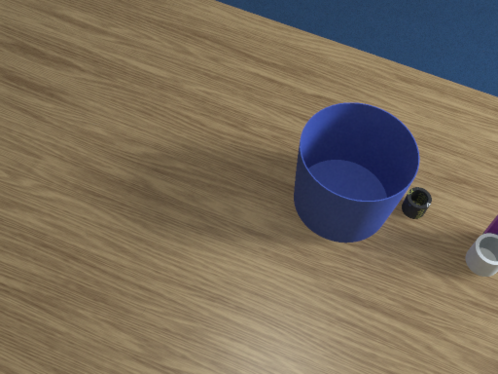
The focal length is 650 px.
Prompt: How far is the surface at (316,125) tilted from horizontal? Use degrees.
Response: 87°

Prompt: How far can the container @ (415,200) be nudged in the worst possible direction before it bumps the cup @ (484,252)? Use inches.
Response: 2.9 inches

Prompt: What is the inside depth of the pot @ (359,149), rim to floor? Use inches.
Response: 4.6 inches

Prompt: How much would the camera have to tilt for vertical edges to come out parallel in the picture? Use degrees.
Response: 58°

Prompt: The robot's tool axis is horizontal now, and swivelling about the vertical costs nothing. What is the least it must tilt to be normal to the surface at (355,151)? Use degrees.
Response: 5°

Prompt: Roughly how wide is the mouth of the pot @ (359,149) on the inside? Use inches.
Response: 5.8 inches

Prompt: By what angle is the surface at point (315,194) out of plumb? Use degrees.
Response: 3°

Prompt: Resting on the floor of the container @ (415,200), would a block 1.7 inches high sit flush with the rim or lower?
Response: no

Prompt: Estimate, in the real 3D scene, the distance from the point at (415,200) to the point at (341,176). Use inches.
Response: 4.2 inches

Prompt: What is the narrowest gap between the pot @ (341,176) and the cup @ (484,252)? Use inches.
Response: 4.4 inches

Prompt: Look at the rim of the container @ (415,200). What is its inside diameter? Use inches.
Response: 1.0 inches

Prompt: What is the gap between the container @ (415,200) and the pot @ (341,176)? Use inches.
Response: 0.6 inches

